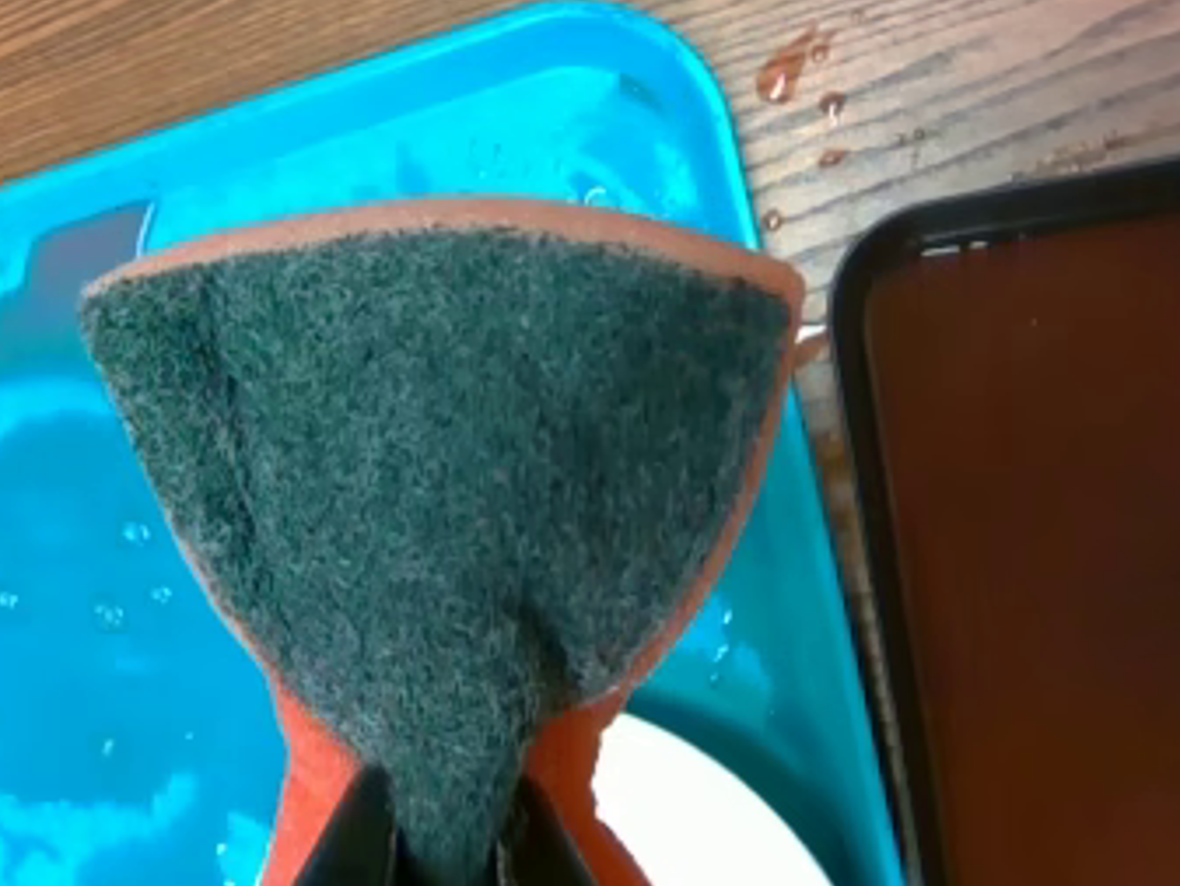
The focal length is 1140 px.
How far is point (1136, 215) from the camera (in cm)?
28.3
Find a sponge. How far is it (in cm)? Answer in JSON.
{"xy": [446, 390], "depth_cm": 8.4}
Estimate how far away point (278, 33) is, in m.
0.36
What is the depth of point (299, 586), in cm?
8.8
